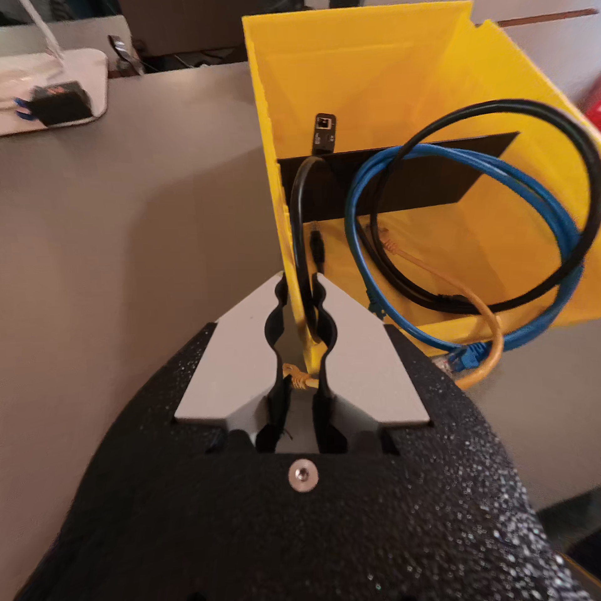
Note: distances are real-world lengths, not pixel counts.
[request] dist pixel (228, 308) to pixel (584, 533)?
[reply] 29.5 cm
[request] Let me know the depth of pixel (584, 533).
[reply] 16.5 cm
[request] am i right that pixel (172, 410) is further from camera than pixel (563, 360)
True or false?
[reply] false
